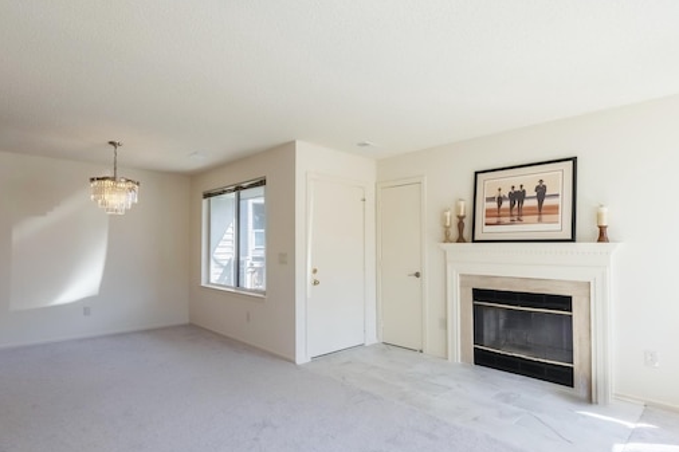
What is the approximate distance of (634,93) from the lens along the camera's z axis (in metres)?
3.14

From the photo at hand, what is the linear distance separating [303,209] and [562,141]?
8.56 feet

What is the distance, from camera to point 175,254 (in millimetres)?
6110

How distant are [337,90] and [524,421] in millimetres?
2789

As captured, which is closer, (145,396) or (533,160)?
(145,396)

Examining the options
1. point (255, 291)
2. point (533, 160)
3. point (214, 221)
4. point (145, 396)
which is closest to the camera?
point (145, 396)

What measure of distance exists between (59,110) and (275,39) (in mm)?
2292

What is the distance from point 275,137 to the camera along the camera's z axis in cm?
417

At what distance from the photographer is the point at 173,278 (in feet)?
19.9

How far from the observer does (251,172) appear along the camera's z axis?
196 inches

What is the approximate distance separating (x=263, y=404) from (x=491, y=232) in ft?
9.10

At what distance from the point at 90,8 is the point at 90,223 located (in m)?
4.17

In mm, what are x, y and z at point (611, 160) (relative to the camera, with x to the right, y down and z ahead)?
(2310, -553, 3464)

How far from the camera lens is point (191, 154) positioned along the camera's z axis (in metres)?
4.85

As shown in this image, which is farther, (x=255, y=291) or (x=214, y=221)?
(x=214, y=221)

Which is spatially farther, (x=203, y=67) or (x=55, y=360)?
(x=55, y=360)

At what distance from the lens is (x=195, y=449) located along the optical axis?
91.6 inches

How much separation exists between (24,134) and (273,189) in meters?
2.64

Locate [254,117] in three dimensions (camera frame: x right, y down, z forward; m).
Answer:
(-0.78, -0.98, 3.51)

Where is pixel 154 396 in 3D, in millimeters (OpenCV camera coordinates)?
(-1573, 1454, 3166)

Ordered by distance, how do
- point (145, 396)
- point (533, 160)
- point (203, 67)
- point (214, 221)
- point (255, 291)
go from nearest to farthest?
1. point (203, 67)
2. point (145, 396)
3. point (533, 160)
4. point (255, 291)
5. point (214, 221)

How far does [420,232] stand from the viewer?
185 inches

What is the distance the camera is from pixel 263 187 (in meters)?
4.93
